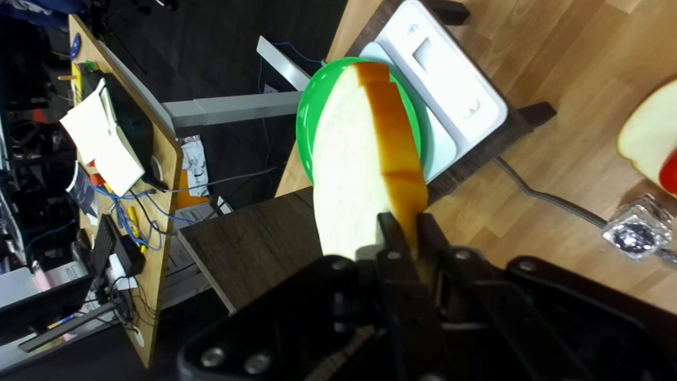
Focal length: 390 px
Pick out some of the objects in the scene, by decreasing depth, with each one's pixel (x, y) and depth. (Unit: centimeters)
white paper: [117, 273], 167.4 cm
black keyboard: [106, 239], 165.5 cm
black monitor: [18, 319], 146.8 cm
white paper: [121, 170], 107.4 cm
white paper: [86, 124], 107.2 cm
wooden desk: [168, 154], 104.8 cm
green bowl: [314, 98], 44.8 cm
white kitchen scale: [456, 108], 35.6 cm
crumpled foil wrapper: [641, 228], 35.6 cm

